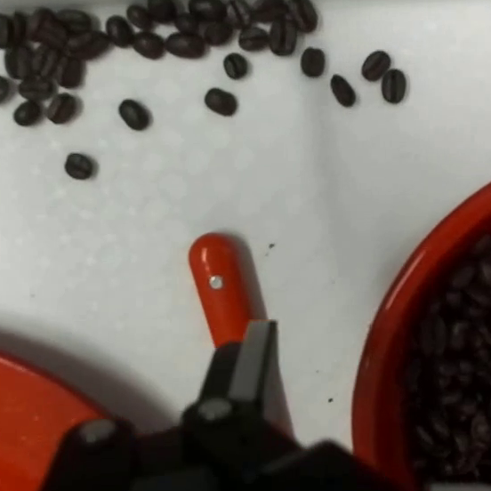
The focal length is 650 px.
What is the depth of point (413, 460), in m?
0.21
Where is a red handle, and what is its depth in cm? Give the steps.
Pixel: (223, 299)
Endpoints: (198, 293), (243, 282)
Size in pixels = √((243 − 198)² + (293 − 282)²) = 46 px
Actual size ≈ 1.6 cm
Depth = focal length × actual size ÷ size in pixels = 650 × 1.6 ÷ 46 = 22.6 cm
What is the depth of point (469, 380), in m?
0.21
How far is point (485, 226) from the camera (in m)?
0.19
